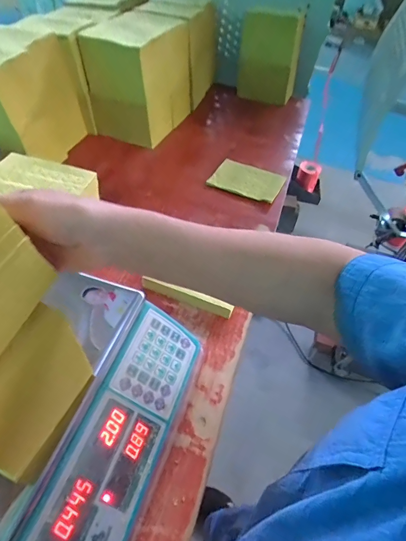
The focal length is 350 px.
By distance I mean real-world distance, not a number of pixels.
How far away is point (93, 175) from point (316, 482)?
536 millimetres

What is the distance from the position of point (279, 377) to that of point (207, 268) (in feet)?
3.468

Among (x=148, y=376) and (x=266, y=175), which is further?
(x=266, y=175)

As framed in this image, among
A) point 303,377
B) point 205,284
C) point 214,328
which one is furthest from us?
point 303,377

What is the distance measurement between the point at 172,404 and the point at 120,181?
0.529 m

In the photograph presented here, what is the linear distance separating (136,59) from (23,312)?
0.659 metres

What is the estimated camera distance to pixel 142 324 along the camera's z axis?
46.2 centimetres

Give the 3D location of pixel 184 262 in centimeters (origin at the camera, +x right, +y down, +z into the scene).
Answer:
(-1.7, -0.8, 30.9)

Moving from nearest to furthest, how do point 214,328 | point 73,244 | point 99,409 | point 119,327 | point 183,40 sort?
1. point 73,244
2. point 99,409
3. point 119,327
4. point 214,328
5. point 183,40

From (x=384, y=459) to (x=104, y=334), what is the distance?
321mm

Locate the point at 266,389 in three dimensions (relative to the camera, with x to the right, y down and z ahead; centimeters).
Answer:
(23.3, 43.6, 126.9)

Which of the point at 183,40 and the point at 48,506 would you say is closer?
the point at 48,506

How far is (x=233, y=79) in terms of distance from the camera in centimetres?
110.5

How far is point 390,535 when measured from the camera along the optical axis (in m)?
0.173

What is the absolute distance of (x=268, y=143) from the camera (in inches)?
35.05

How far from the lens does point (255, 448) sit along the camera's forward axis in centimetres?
123.8

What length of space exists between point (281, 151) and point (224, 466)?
3.474ft

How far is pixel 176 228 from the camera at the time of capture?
1.004 ft

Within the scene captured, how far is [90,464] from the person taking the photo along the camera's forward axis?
36.2 centimetres

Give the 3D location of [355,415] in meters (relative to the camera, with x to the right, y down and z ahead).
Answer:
(0.105, 0.100, 0.238)

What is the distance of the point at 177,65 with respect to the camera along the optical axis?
0.820 m

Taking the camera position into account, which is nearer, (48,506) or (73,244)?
(73,244)

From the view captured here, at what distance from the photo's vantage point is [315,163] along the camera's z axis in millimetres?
1816
